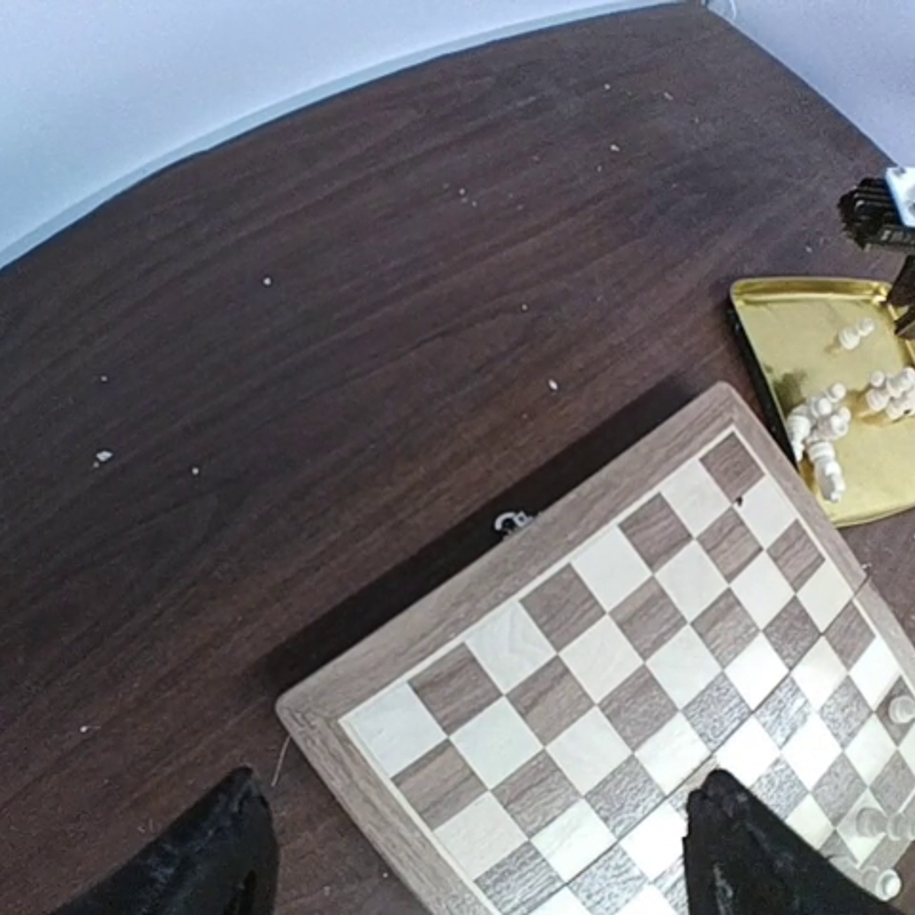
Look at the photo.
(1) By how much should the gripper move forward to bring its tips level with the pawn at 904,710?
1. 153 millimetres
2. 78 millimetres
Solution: 1
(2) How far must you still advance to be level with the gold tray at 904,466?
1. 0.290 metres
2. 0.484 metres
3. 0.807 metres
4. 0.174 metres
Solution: 1
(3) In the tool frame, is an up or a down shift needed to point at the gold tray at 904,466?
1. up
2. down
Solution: 2
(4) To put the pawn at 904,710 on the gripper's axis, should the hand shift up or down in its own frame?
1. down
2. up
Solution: 1
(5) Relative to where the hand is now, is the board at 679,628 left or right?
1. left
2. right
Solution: 2
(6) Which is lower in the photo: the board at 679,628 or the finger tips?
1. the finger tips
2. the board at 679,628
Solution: 1
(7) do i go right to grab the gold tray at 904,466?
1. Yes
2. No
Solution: 1
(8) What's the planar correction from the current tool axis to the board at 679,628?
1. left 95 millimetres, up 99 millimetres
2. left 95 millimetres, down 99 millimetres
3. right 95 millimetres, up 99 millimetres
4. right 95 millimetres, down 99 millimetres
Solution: 4
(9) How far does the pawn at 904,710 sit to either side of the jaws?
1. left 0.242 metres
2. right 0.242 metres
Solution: 2
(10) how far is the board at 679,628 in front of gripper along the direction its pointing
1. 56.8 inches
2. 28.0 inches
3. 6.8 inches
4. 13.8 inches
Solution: 3
